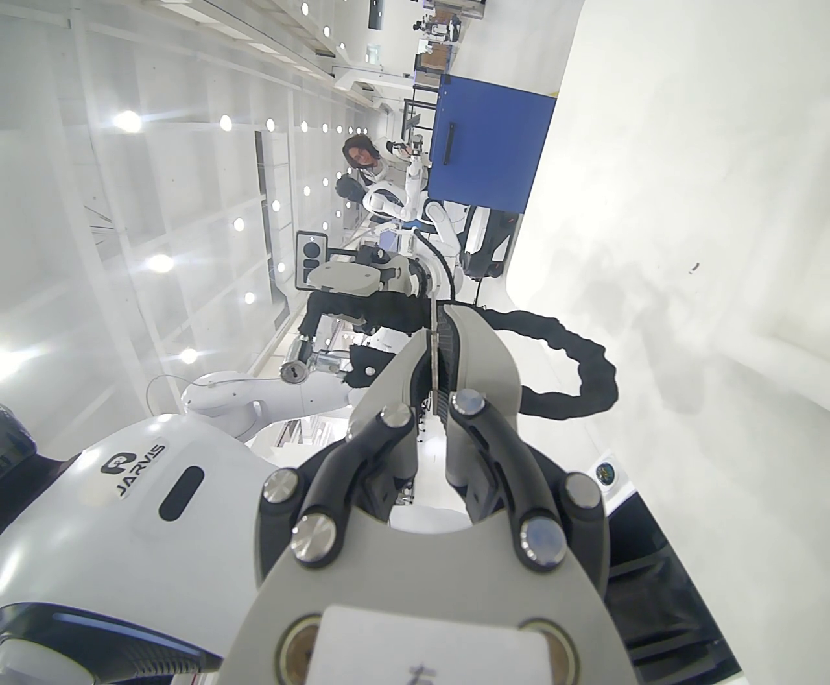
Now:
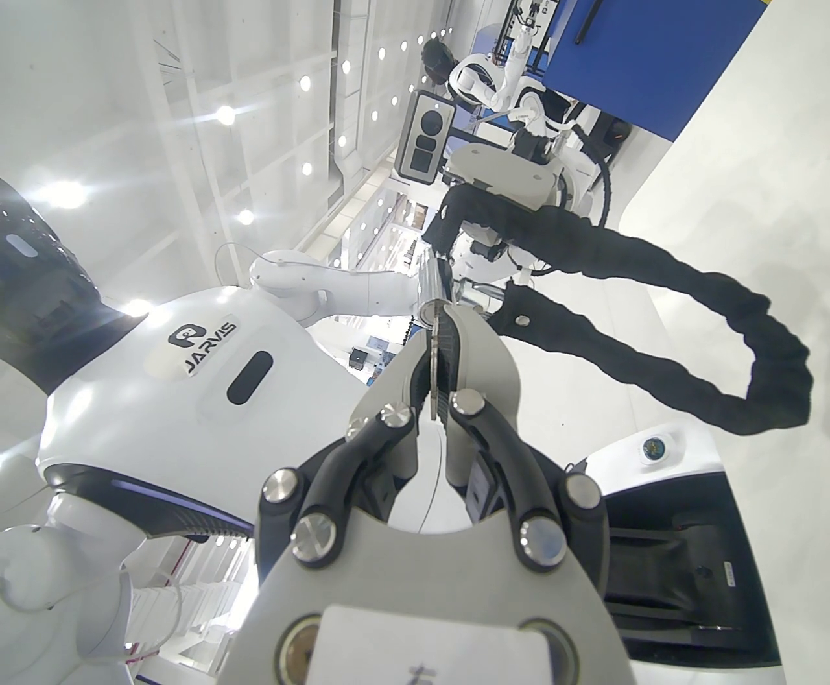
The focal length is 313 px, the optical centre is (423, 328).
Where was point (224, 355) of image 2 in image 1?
[154, 474]
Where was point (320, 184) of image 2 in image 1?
[264, 309]
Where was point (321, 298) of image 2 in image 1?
[257, 409]
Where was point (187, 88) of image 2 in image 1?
[120, 245]
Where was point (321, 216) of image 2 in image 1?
[269, 339]
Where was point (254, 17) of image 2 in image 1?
[182, 179]
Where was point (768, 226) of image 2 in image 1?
[585, 261]
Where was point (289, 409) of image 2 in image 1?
[226, 517]
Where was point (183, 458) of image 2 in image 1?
[119, 583]
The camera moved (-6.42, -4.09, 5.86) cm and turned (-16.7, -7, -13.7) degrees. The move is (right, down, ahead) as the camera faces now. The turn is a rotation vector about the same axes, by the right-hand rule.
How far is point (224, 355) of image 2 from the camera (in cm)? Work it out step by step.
Match in image 1: (154, 474)
Lens distortion: too large to triangulate
Estimated depth ≈ 33.2 cm
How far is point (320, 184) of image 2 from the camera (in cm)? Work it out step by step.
Match in image 1: (264, 309)
Lens distortion: small
With the camera's turn undone = (264, 309) rotated by (16.7, 7, 13.7) degrees = (319, 183)
Disparity in x = 319 - 320 = -1 px, too small to triangulate
Estimated depth ≈ 494.3 cm
